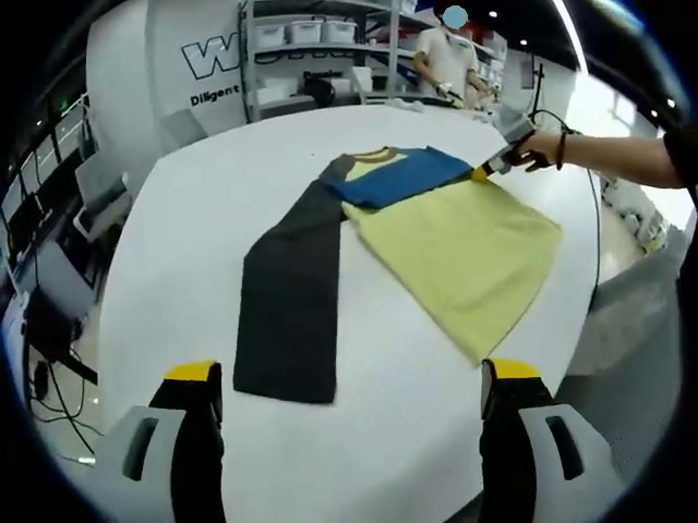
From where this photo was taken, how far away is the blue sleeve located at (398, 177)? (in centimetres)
39.6 centimetres
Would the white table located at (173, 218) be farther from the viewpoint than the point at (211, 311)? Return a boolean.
true
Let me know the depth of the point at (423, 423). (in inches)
5.7 inches
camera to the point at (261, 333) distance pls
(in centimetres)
19.8 centimetres
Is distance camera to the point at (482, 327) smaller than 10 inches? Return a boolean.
true
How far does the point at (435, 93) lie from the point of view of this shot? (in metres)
1.180 metres
